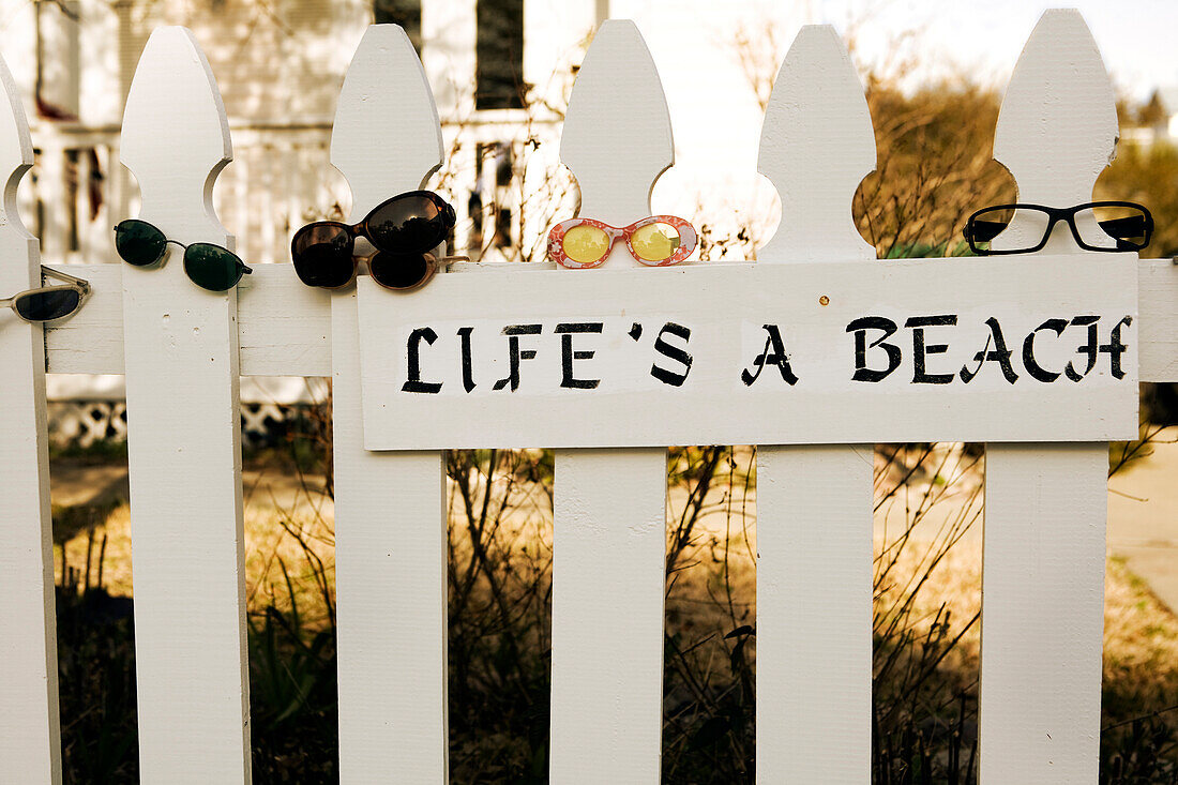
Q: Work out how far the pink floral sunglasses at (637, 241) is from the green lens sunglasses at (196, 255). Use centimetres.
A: 34.5 centimetres
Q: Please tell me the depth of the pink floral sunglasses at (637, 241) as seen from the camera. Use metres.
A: 0.956 metres
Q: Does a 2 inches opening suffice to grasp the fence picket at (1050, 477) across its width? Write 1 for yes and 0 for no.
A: 0
